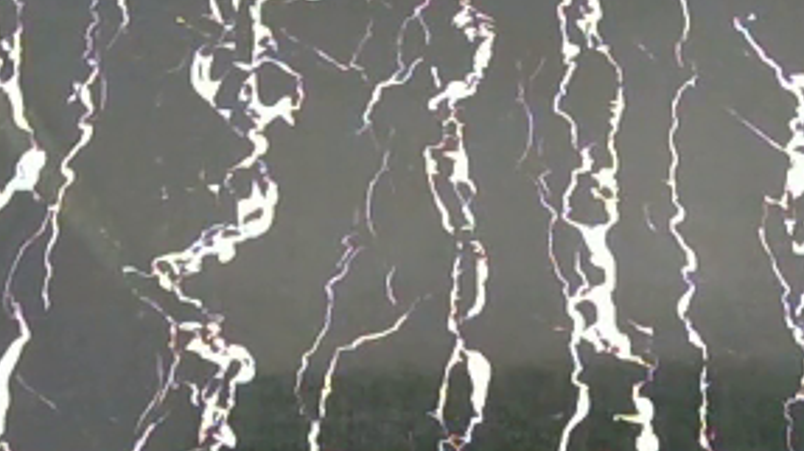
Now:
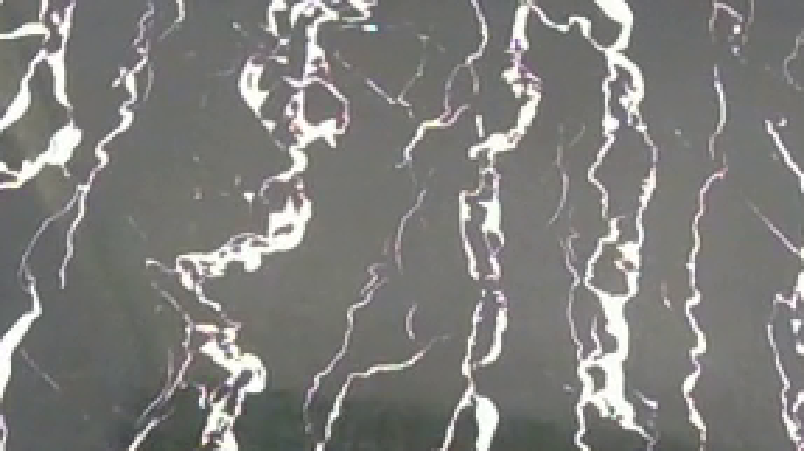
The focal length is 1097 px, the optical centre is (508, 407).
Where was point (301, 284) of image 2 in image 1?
[277, 267]
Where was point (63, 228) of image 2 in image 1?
[39, 250]
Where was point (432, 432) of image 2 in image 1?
[426, 394]
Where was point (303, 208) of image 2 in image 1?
[270, 191]
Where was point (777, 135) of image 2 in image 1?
[747, 31]
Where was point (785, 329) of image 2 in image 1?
[779, 231]
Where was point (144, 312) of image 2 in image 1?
[128, 320]
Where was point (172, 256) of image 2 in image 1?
[148, 260]
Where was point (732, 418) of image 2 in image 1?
[733, 332]
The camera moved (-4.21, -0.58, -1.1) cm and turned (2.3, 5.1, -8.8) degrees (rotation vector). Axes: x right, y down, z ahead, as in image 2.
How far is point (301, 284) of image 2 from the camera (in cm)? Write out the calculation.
Same point in image 1: (277, 267)
Lens distortion: small
Corrected for the turn = (277, 267) rotated by (-2.3, -5.1, 8.8) degrees = (196, 267)
Disparity in x = 196 - 301 = -105 px
Pixels from centre = 196 - 508 = -312 px
Depth = (focal length * move right - pixels from centre * move ahead) / disparity = (1097 * (-4.21) - (-312) * (-1.1)) / (-105) = (-4618.37 - 343.2) / (-105) = -4961.57 / (-105) = 47.3 cm
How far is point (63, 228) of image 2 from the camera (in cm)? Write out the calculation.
Same point in image 1: (39, 250)
Lens distortion: small
Corrected for the turn = (39, 250) rotated by (-2.3, -5.1, 8.8) degrees = (-50, 209)
Disparity in x = -50 - 63 = -113 px
Pixels from centre = -50 - 508 = -558 px
Depth = (focal length * move right - pixels from centre * move ahead) / disparity = (1097 * (-4.21) - (-558) * (-1.1)) / (-113) = (-4618.37 - 613.8) / (-113) = -5232.17 / (-113) = 46.3 cm
